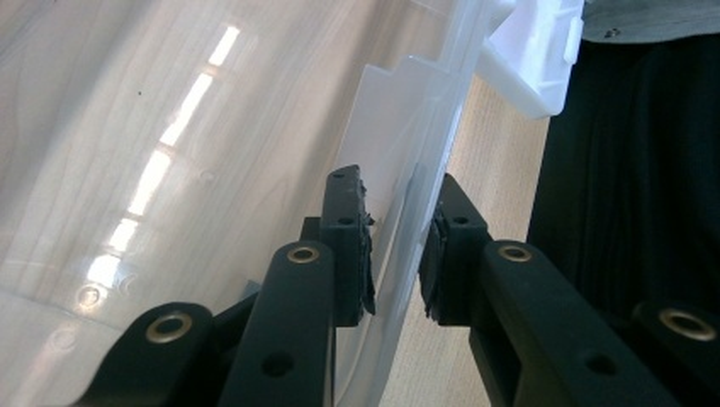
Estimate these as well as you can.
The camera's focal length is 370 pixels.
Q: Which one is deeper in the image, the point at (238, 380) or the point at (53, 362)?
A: point at (53, 362)
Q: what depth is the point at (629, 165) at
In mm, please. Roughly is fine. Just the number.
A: 209
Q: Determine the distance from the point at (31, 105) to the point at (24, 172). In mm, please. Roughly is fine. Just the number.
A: 31
